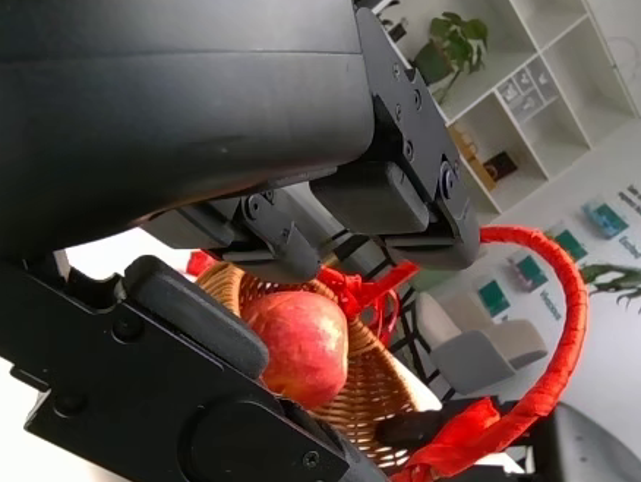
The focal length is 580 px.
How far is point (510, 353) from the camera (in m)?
2.872
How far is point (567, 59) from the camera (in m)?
3.672
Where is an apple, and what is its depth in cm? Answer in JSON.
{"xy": [300, 327], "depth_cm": 30.3}
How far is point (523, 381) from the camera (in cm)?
320.9
